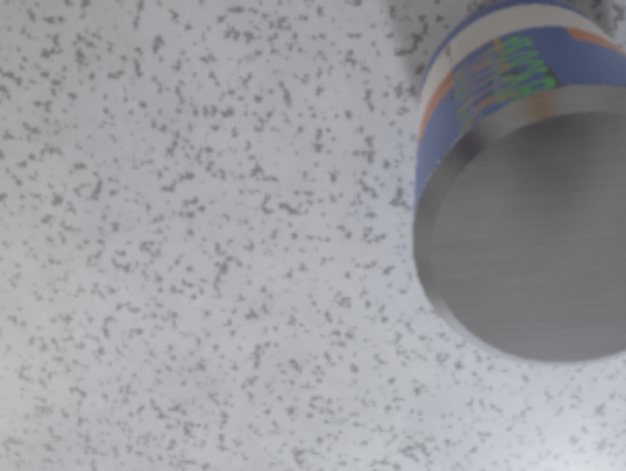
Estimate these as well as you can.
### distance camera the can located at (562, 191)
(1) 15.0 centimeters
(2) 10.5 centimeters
(1) 15.0 centimeters

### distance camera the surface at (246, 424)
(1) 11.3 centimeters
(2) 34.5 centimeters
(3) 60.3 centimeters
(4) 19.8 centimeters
(2) 34.5 centimeters

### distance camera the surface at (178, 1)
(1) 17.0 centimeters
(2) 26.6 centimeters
(2) 26.6 centimeters

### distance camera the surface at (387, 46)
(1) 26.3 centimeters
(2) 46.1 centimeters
(1) 26.3 centimeters

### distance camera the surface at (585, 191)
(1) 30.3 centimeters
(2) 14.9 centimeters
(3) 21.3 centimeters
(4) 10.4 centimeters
(2) 14.9 centimeters

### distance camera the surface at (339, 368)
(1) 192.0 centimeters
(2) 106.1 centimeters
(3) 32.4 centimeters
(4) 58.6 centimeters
(3) 32.4 centimeters

